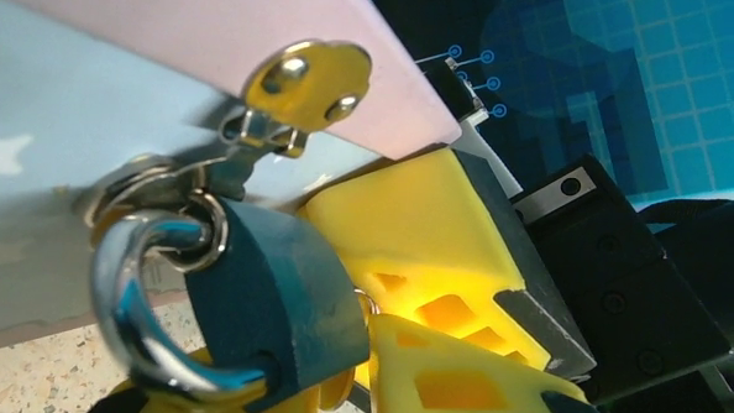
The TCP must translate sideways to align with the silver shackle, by 21 mm to the left.
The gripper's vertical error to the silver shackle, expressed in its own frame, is 37 mm up.
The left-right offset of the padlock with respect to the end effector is 8 mm to the left.
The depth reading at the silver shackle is 47 mm.
